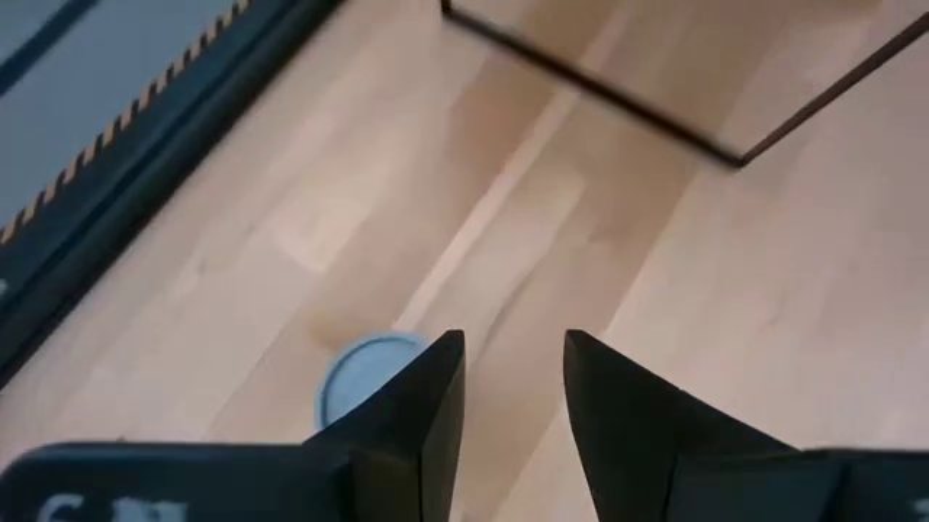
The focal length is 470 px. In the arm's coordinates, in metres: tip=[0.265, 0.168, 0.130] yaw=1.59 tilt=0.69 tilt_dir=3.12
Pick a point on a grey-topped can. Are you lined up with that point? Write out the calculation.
Grey-topped can: at (370, 374)
Spot straight below the gripper: (481, 392)
Error right in the image ~ -0.052 m
Error up in the image ~ 0.006 m
Image right, in the arm's axes = (cos(yaw), sin(yaw)) = (cos(1.59), sin(1.59)) = (-0.019, 1.000)
Image up, in the arm's axes = (-sin(yaw), cos(yaw)) = (-1.000, -0.019)
Move = error right * image right + error up * image up = -0.052 * (-0.019, 1.000) + 0.006 * (-1.000, -0.019) = (-0.005, -0.052) m
Goal = tip + move = (0.265, 0.168) + (-0.005, -0.052) = (0.260, 0.116) m
Distance to move = sqrt((-0.005)**2 + (-0.052)**2) = 0.052 m
Lined up (within 0.02 m)? 0.052 >= 0.02, so no
